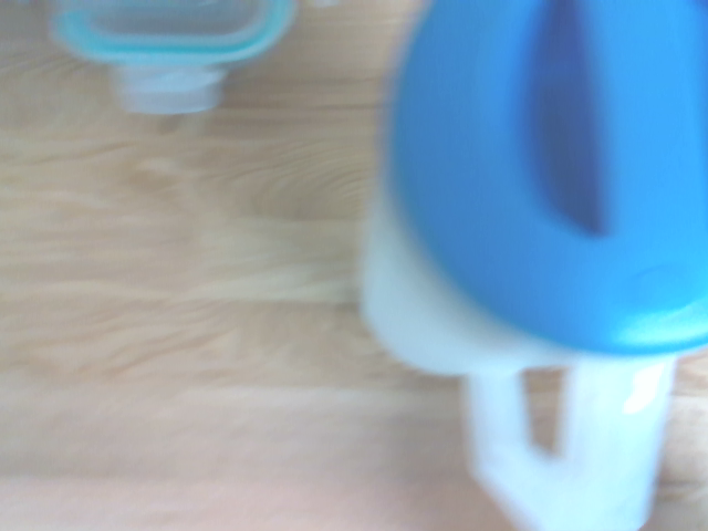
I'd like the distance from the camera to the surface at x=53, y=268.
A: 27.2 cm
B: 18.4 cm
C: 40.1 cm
C
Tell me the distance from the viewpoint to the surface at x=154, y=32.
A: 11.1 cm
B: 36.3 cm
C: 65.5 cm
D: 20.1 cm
B
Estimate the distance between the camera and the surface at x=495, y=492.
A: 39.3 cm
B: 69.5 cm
A
